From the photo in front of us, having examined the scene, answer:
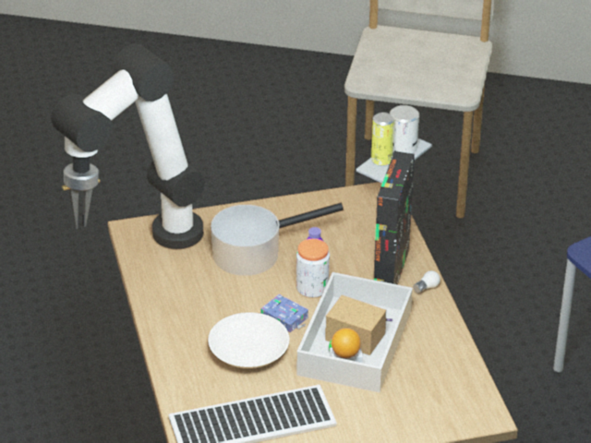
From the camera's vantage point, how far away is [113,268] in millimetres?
5872

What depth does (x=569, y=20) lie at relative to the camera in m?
6.59

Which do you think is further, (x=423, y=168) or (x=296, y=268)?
(x=423, y=168)

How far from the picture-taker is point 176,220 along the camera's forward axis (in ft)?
15.02

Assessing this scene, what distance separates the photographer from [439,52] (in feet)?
19.86

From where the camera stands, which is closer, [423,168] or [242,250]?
[242,250]

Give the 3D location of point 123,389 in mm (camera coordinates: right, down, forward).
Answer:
(-514, 503, 5421)

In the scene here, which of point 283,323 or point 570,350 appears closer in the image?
point 283,323

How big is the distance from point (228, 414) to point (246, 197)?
2.13 m

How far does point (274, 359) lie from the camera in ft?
13.86

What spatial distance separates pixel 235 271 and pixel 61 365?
3.844 feet

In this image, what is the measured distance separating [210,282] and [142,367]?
1.07 meters

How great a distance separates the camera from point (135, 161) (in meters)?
6.34

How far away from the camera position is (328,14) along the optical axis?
679.3 cm

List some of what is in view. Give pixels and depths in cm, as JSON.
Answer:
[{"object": "jar", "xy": [312, 268], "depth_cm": 439.9}, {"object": "can", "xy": [382, 138], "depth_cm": 456.8}]

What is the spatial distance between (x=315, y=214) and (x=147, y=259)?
0.44 meters

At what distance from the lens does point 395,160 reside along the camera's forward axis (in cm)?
439.8

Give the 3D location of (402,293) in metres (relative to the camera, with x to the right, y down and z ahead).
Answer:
(0.258, 0.173, 4.389)
